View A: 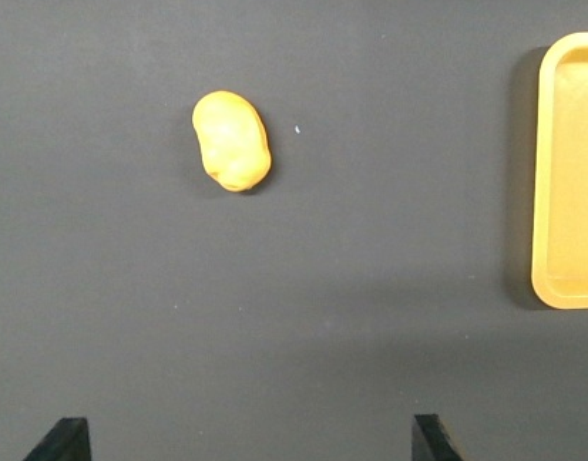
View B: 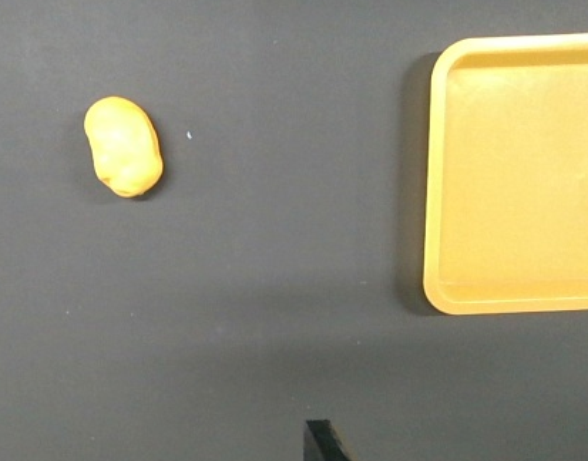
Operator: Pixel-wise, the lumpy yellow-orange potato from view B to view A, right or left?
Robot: right
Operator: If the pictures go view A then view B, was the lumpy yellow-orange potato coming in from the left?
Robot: no
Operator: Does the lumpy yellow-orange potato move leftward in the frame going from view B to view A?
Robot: no
